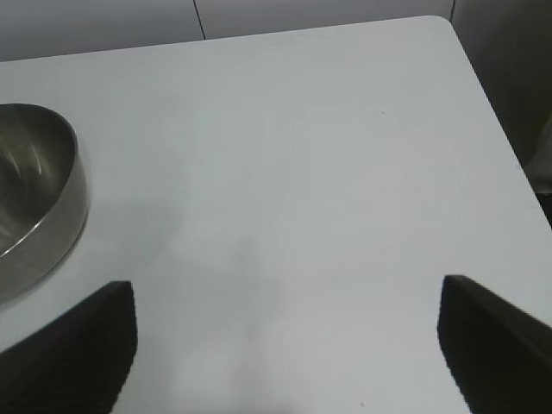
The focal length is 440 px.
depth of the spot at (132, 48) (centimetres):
61.8
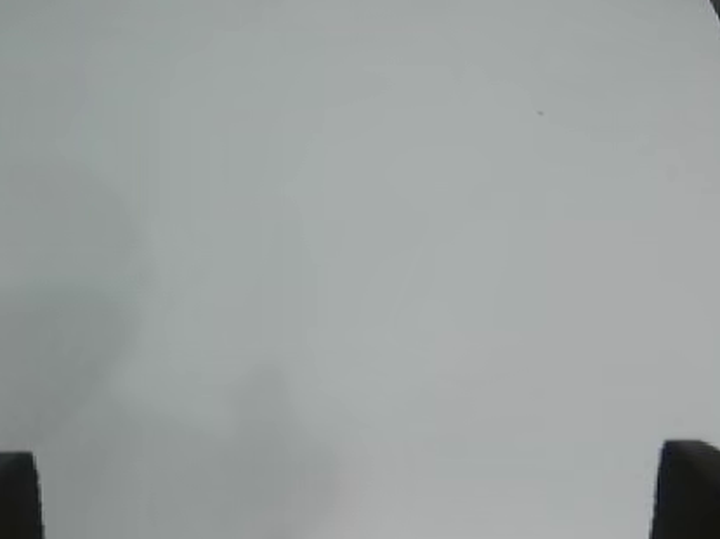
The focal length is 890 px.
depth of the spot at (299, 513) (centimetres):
33.4
